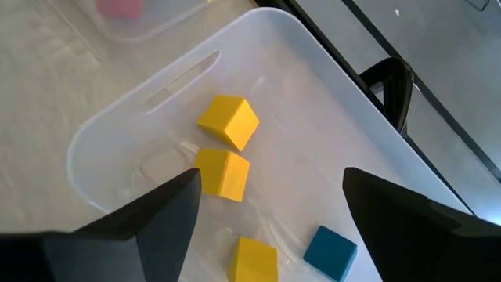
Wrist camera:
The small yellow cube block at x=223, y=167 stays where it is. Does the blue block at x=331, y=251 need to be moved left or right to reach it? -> left
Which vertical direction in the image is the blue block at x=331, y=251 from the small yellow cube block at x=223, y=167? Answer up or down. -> down
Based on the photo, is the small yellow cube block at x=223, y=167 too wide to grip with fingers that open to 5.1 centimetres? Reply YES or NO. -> NO
